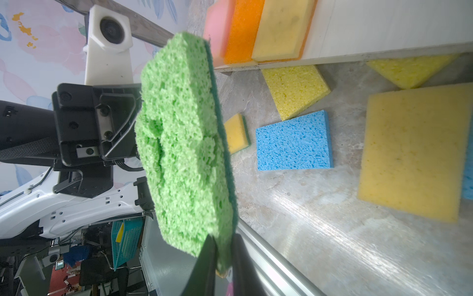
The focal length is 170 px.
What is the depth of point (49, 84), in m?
0.481
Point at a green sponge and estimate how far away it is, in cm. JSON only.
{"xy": [179, 130], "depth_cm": 9.7}
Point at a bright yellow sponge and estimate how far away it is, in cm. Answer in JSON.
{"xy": [298, 86], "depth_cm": 26.5}
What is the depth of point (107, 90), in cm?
15.3
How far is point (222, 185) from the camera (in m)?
0.089
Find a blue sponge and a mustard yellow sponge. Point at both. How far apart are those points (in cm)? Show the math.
Blue sponge: at (293, 143), depth ≈ 26.6 cm
Mustard yellow sponge: at (237, 139), depth ≈ 35.4 cm
Offset in the image plane ≈ 8.5 cm
Depth offset = 35.4 − 26.6 = 8.8 cm
Distance = √(offset in the image plane² + depth offset²) = √(8.5² + 8.8²) = 12.2 cm
